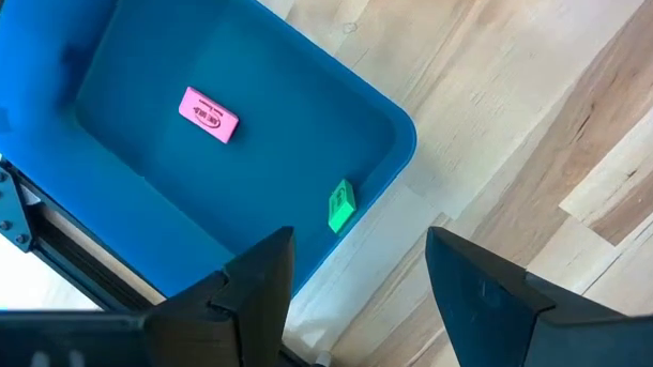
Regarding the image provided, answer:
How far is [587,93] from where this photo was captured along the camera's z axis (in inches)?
8.07

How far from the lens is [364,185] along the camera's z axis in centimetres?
24.7

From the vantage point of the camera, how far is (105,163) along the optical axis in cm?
29.2

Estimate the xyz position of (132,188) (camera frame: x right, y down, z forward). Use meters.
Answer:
(-0.160, 0.004, 0.288)

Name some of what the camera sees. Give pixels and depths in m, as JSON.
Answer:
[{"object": "blue bin", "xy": [248, 149], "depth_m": 0.268}, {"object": "green eraser", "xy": [340, 207], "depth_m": 0.214}, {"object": "pink eraser", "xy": [210, 116], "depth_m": 0.260}]

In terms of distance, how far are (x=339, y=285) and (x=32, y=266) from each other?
31.7 cm

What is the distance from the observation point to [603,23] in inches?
7.73

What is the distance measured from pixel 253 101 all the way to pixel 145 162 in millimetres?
113

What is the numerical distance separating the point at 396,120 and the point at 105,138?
246mm

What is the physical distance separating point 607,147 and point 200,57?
11.16 inches

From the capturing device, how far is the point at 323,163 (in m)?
0.256

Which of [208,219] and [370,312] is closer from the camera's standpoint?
[370,312]

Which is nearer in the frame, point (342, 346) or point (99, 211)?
point (99, 211)

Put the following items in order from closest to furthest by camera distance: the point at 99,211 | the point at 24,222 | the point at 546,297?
the point at 546,297, the point at 99,211, the point at 24,222

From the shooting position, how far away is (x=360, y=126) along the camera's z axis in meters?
0.244

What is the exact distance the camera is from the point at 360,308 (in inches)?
10.66

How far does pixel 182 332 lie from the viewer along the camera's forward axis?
0.128ft

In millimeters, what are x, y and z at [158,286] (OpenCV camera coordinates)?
(-115, 71, 240)
